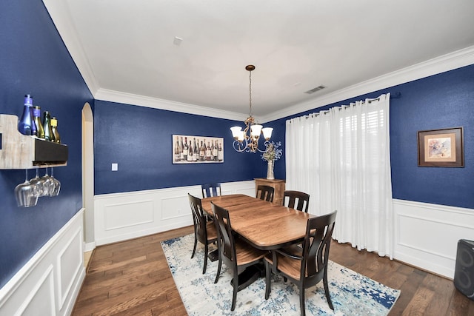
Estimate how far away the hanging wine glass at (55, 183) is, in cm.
110.3
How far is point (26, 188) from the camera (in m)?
0.857
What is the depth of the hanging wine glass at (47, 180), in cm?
102.9
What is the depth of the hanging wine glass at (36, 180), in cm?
94.8
